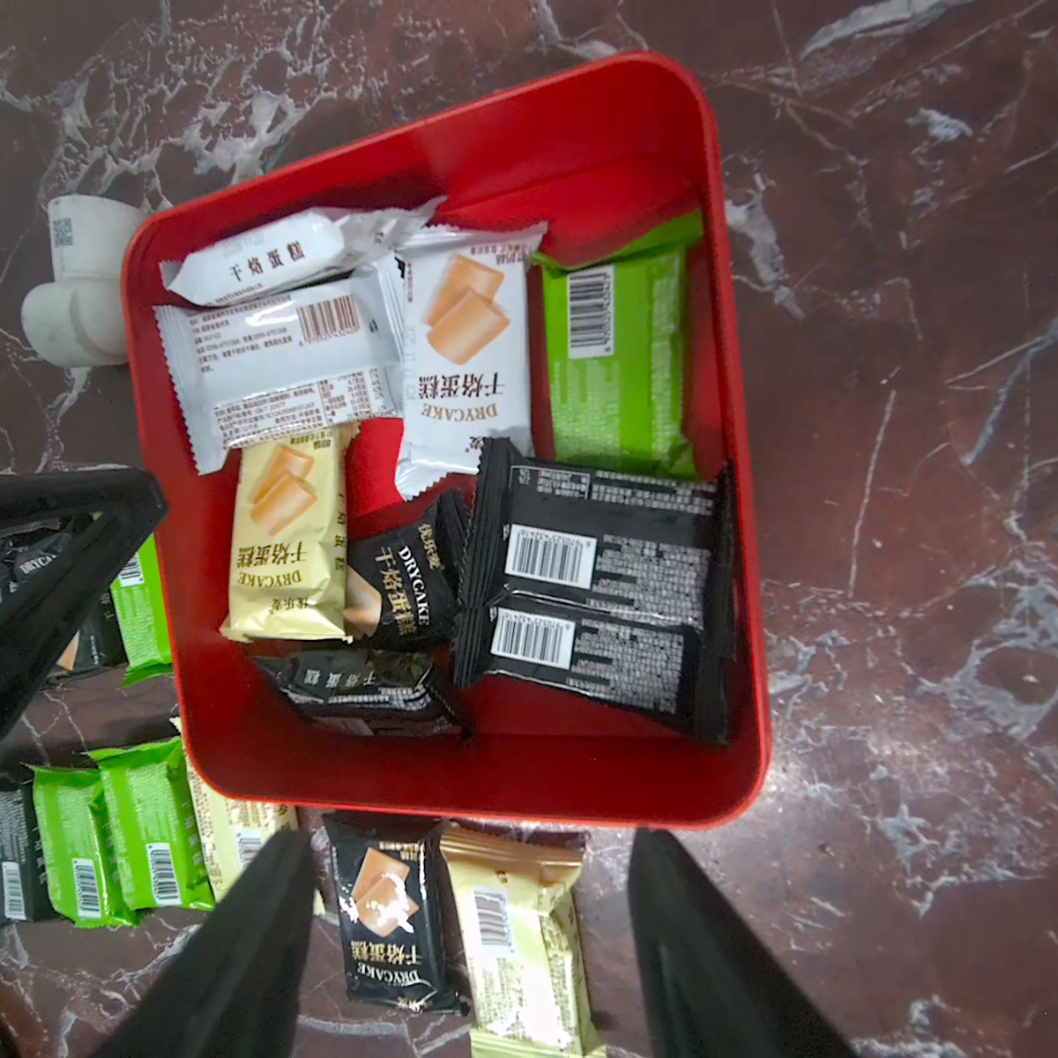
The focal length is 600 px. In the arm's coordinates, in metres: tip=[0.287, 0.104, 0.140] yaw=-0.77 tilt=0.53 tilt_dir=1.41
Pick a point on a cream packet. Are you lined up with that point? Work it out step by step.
Cream packet: at (461, 270)
Where the gripper would land: (573, 674)
Gap right in the picture: about -0.040 m
Gap up in the picture: about 0.127 m
Picture right, in the arm's axes = (cos(yaw), sin(yaw)) = (cos(-0.77), sin(-0.77)) = (0.718, -0.696)
Picture up, in the arm's axes = (-sin(yaw), cos(yaw)) = (0.696, 0.718)
Move = gap right * picture right + gap up * picture up = -0.040 * (0.718, -0.696) + 0.127 * (0.696, 0.718) = (0.060, 0.119) m
Target = tip + move = (0.287, 0.104) + (0.060, 0.119) = (0.347, 0.223) m
Length of the move = sqrt(0.060^2 + 0.119^2) = 0.133 m
Lined up (within 0.02 m)? 0.133 >= 0.02, so no
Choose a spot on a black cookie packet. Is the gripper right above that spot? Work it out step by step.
Black cookie packet: at (597, 592)
Where the gripper would land: (573, 674)
Gap right in the picture: about 0.009 m
Gap up in the picture: about 0.027 m
Picture right, in the arm's axes = (cos(yaw), sin(yaw)) = (cos(-0.77), sin(-0.77)) = (0.718, -0.696)
Picture up, in the arm's axes = (-sin(yaw), cos(yaw)) = (0.696, 0.718)
Move = gap right * picture right + gap up * picture up = 0.009 * (0.718, -0.696) + 0.027 * (0.696, 0.718) = (0.025, 0.013) m
Target = tip + move = (0.287, 0.104) + (0.025, 0.013) = (0.312, 0.117) m
Length of the move = sqrt(0.025^2 + 0.013^2) = 0.028 m
Lined up (within 0.02 m)? 0.028 >= 0.02, so no
